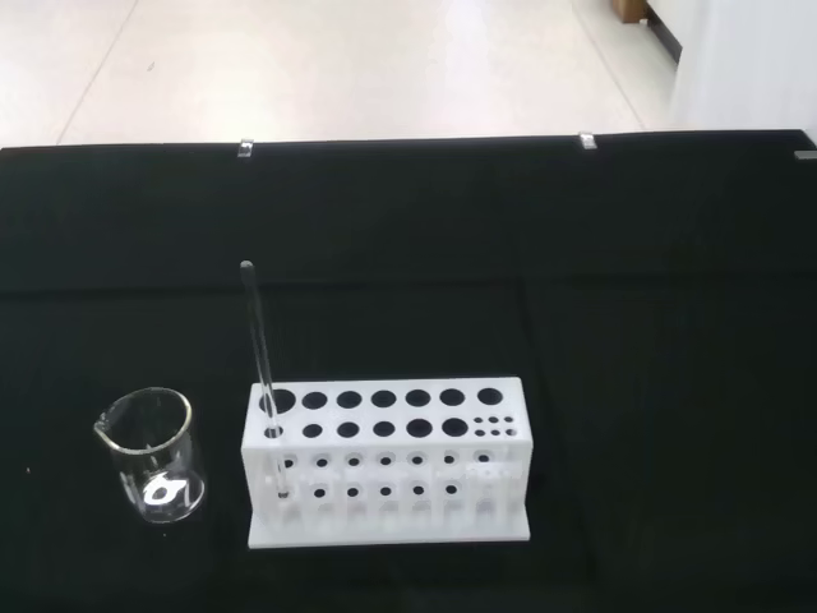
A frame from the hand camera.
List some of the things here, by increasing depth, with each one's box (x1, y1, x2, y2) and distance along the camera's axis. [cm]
glass stirring rod: [240, 261, 289, 498], 52.2 cm
white test tube rack: [241, 378, 532, 548], 63.6 cm
clear glass beaker: [94, 388, 206, 524], 65.3 cm

